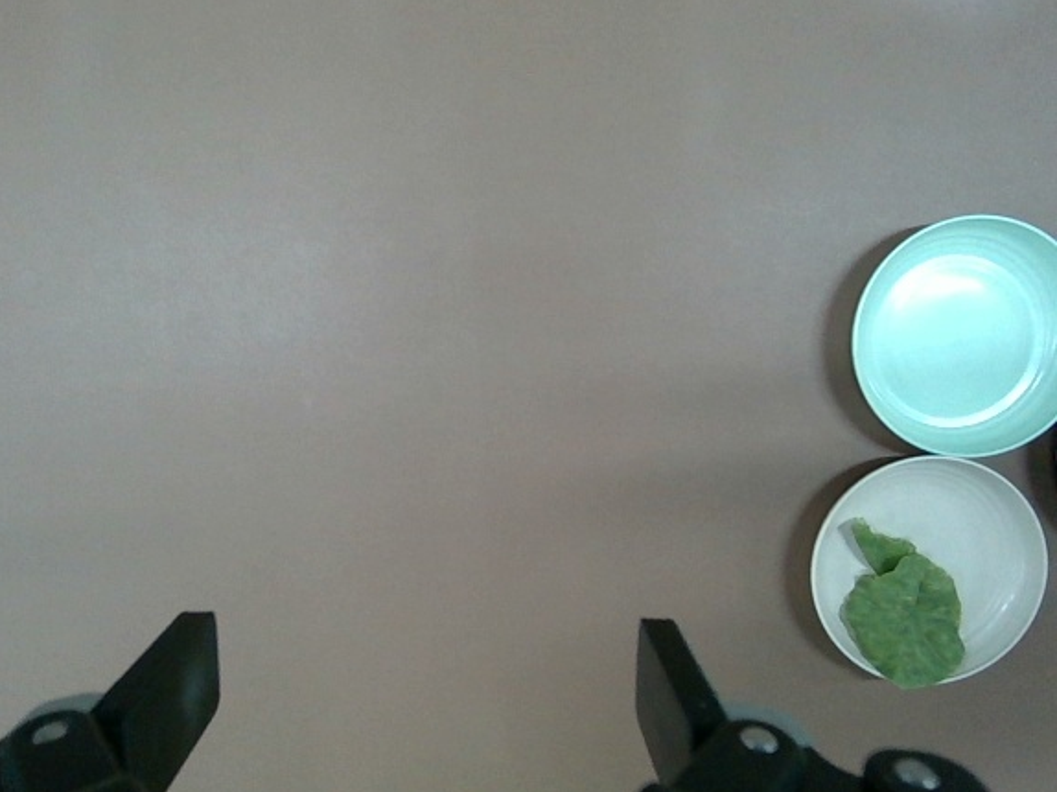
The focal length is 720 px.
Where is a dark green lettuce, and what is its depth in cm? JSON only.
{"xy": [905, 610], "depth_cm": 60.6}
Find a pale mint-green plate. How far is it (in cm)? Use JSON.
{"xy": [958, 332], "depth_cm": 59.3}
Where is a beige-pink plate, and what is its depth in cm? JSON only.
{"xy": [986, 507], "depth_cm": 60.1}
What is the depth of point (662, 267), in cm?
59.8
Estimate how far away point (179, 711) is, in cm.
13.1
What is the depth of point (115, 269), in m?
0.599
